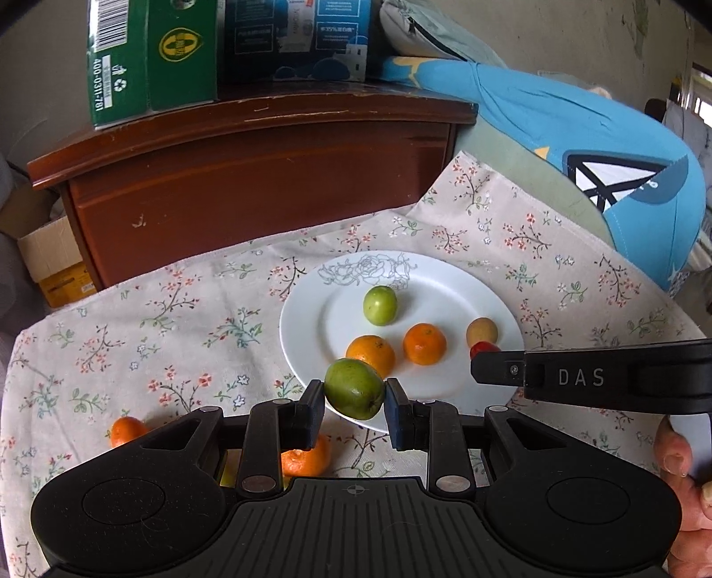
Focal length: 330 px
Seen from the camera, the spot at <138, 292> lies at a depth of 284 millimetres.
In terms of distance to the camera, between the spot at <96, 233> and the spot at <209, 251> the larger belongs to the spot at <209, 251>.
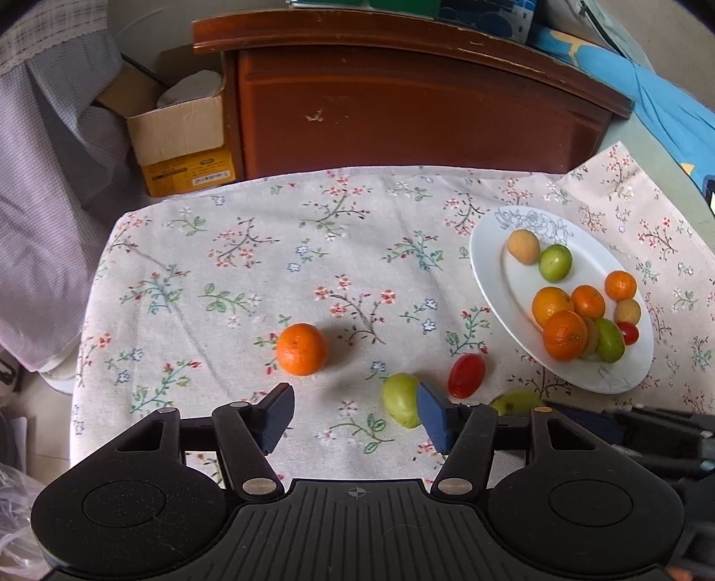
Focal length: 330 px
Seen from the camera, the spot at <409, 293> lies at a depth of 235 millimetres.
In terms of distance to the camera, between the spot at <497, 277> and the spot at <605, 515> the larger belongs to the spot at <497, 277>.
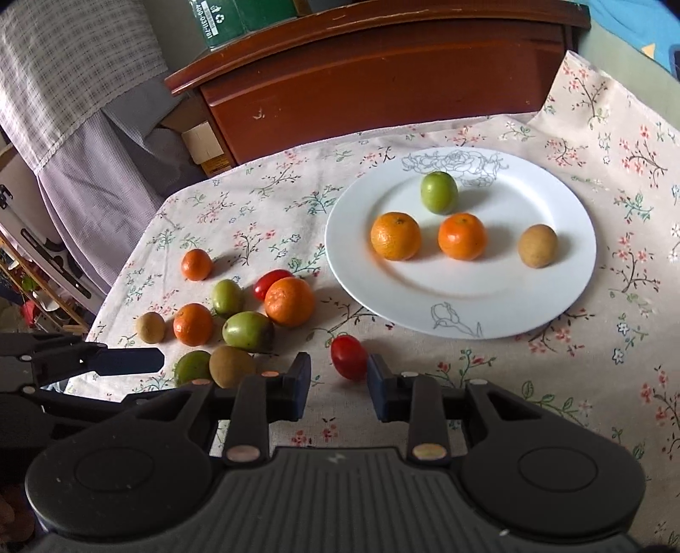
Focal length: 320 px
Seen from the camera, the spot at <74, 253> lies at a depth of 550 millimetres.
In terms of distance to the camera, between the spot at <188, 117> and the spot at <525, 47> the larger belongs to the spot at <188, 117>.
